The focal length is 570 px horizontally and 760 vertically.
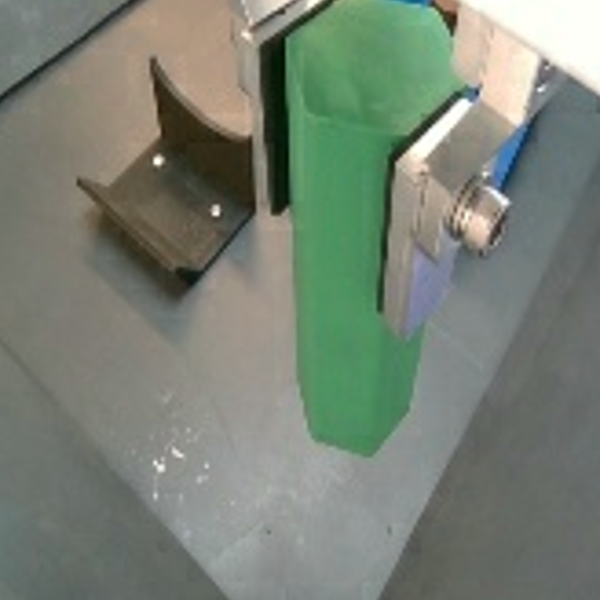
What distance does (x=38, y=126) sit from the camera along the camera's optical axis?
1.956 ft

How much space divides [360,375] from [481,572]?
0.24m

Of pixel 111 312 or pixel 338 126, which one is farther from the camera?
pixel 111 312

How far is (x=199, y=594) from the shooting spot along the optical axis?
14.85 inches

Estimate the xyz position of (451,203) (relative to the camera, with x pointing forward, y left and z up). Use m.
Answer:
(0.105, -0.028, 0.013)

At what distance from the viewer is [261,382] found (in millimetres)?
477

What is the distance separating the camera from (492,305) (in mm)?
521

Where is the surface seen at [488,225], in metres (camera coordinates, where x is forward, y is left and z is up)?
(0.103, -0.034, 0.010)

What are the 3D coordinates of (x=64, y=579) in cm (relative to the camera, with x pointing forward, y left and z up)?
(33.1, 13.8, -12.3)

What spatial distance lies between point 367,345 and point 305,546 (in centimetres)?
29.6

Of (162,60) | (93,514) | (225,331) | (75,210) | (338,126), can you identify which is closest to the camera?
(338,126)

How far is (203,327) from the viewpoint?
1.633ft

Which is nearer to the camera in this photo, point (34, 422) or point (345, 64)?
point (345, 64)

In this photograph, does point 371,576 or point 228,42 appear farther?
point 228,42

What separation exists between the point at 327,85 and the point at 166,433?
0.37 meters

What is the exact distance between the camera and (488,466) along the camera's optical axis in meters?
0.41

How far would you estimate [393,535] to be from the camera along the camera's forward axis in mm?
424

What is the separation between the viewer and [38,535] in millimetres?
346

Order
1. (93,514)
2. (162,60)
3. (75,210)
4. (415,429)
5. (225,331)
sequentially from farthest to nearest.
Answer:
(162,60)
(75,210)
(225,331)
(415,429)
(93,514)

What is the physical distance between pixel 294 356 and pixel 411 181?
1.261 feet

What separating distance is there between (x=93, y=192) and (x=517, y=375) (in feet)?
1.25

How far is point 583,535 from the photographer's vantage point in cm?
32.2
